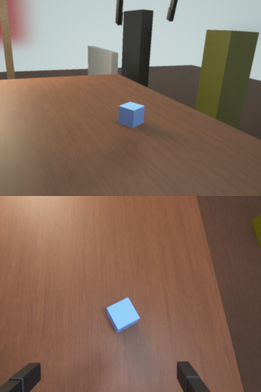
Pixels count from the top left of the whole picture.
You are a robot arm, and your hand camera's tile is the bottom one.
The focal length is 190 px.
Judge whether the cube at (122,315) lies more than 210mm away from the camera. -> yep
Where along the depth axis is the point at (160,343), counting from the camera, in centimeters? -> about 38.8cm
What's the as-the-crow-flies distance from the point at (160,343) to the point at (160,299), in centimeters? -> about 9.6cm
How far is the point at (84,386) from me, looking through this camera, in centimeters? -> about 34.5cm
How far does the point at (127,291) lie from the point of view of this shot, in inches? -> about 16.5in
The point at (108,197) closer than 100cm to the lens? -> yep
